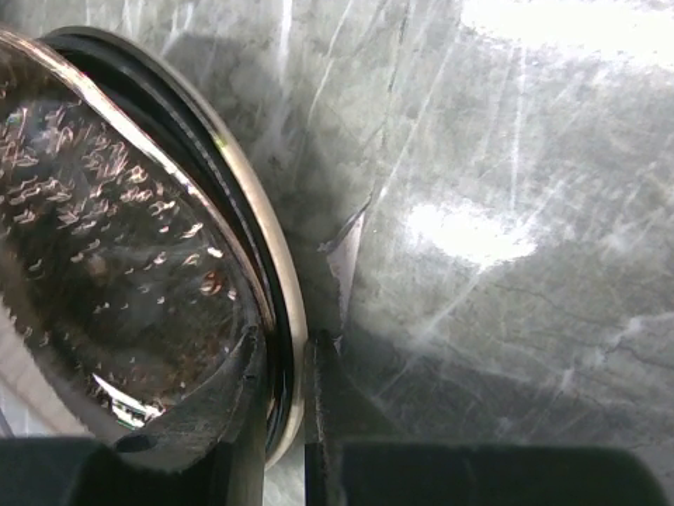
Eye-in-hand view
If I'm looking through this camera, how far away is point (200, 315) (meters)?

0.160

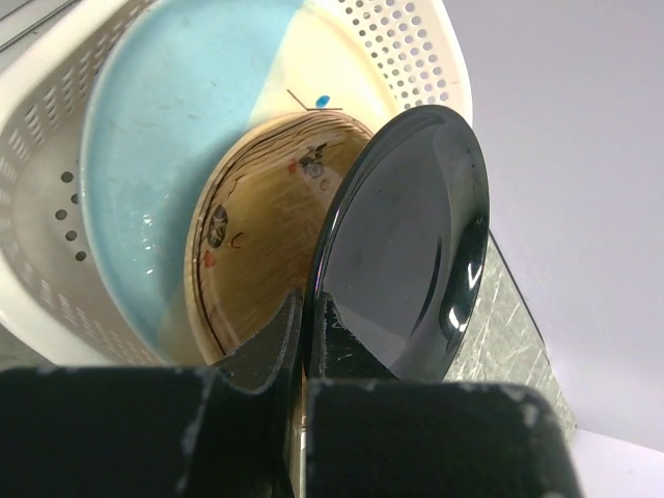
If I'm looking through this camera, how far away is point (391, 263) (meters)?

0.196

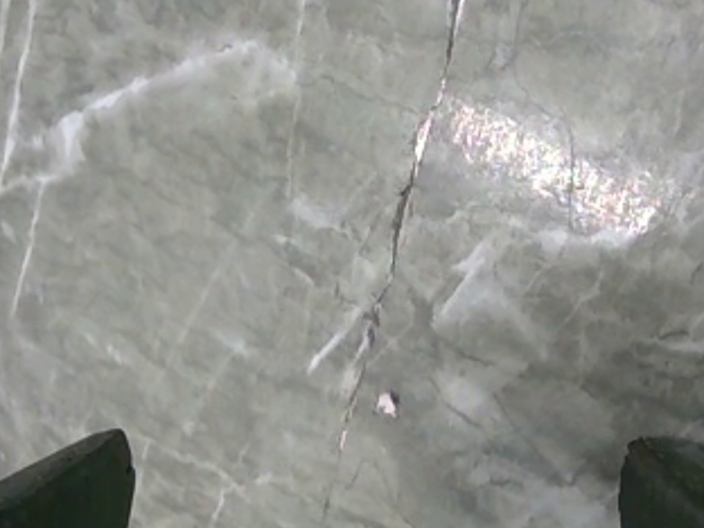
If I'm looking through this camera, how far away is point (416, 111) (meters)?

0.164

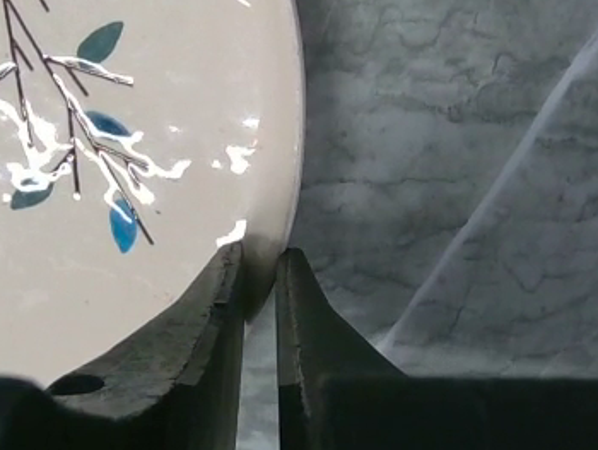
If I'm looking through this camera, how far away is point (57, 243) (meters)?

0.158

